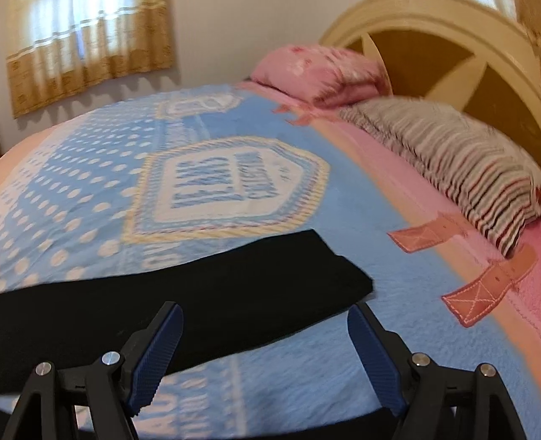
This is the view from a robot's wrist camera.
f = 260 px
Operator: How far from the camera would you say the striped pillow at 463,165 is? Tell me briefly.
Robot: The camera is 37.5 cm from the striped pillow at 463,165.
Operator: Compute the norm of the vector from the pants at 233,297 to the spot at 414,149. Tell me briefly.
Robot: That's roughly 49.2 cm.
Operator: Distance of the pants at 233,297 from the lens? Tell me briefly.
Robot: Maybe 24.4 cm.
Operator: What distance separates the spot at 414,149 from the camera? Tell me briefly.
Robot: Close to 49.3 cm.
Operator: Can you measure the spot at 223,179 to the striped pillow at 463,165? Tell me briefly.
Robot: It comes to 44.4 cm.
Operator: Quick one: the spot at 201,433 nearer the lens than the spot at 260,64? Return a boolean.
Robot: True
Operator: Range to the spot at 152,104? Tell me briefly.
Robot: It's about 94.7 cm away.
